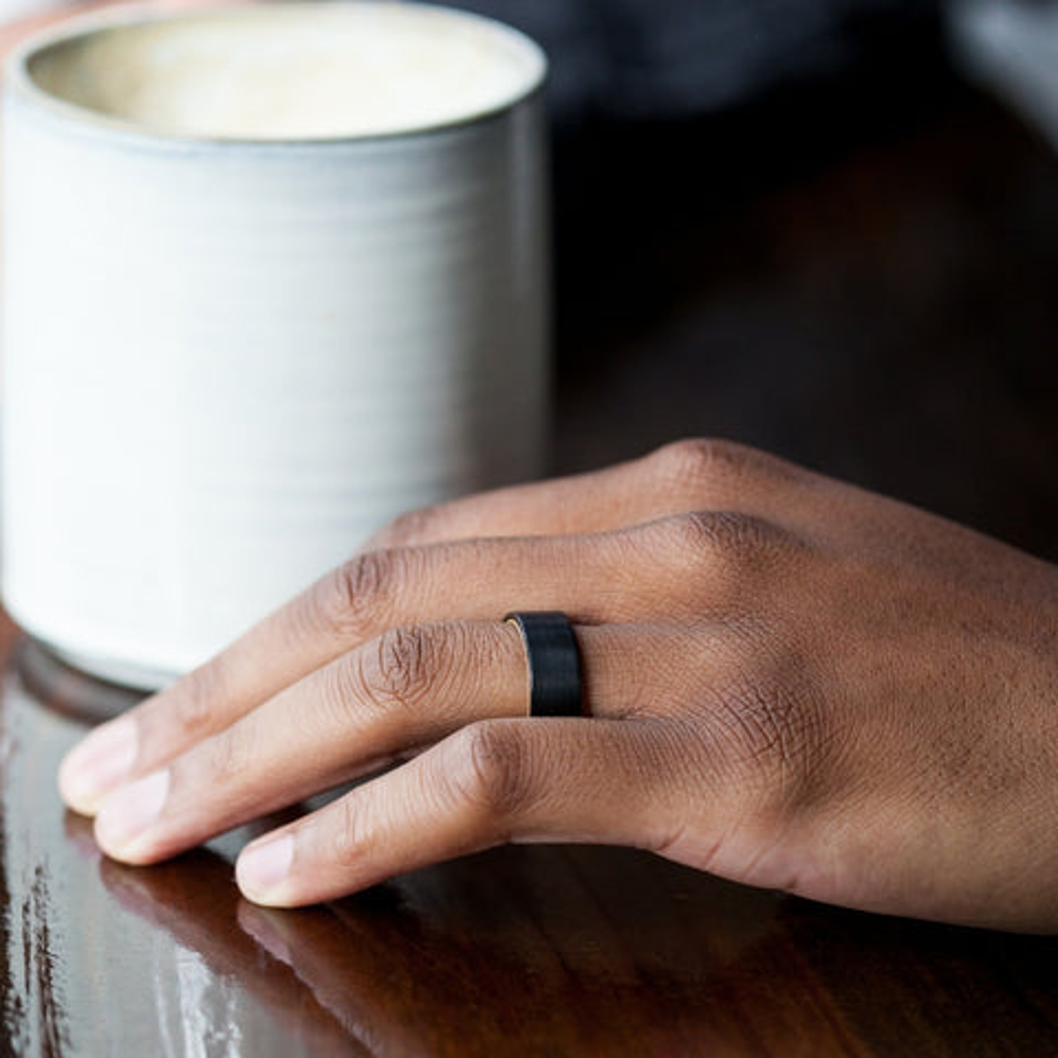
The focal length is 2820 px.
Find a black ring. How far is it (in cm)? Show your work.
Pixel: (549, 662)
Edges: (538, 613), (563, 715)
Apparent span = √((563 − 538)² + (715 − 613)²) = 105 px
True span ≈ 1.8 cm
Distance = focal length × true span / apparent span = 2820 × 1.8 / 105 = 48.3 cm
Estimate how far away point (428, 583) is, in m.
0.51
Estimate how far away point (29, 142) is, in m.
0.53
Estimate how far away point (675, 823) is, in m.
0.48
